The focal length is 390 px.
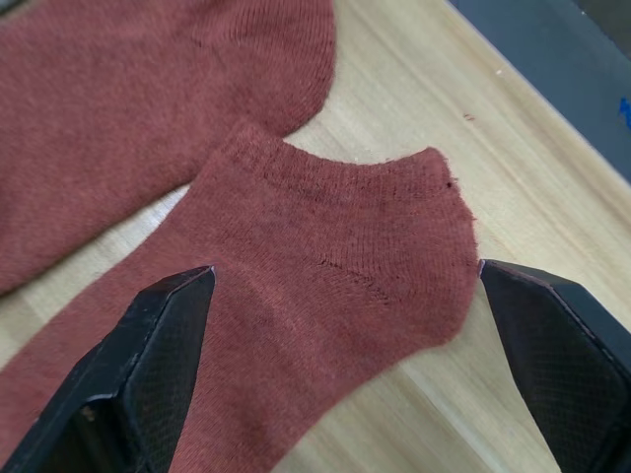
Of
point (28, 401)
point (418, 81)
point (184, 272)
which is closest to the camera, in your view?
point (184, 272)

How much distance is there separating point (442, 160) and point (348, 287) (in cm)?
5.4

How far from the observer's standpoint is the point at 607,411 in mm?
60

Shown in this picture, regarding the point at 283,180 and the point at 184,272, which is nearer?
the point at 184,272

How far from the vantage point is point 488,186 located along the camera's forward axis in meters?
0.137

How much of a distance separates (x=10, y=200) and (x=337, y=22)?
13.2cm

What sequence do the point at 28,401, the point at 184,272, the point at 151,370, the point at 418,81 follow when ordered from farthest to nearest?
the point at 418,81, the point at 28,401, the point at 184,272, the point at 151,370

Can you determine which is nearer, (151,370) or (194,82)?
(151,370)

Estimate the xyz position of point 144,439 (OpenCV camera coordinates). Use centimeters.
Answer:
(-2.8, 3.4, 6.2)

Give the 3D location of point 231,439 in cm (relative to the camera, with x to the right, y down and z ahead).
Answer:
(-2.7, 6.5, 12.1)

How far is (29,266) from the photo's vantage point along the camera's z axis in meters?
0.126

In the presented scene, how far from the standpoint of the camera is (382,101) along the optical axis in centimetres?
14.2

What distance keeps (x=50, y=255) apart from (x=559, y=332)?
0.479 ft

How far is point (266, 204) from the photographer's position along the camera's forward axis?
0.130 m

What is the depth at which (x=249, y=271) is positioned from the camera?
0.128m

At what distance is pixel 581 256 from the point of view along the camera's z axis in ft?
0.445

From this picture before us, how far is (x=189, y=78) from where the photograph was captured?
0.444 feet

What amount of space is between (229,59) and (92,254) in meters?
0.083

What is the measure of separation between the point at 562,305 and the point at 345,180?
0.249ft

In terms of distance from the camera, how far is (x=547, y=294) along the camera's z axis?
75 mm

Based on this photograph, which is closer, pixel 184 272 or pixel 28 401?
pixel 184 272

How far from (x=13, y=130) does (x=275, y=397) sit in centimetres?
12.8

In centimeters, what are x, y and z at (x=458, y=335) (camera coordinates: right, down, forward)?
(4.8, 3.4, 13.0)
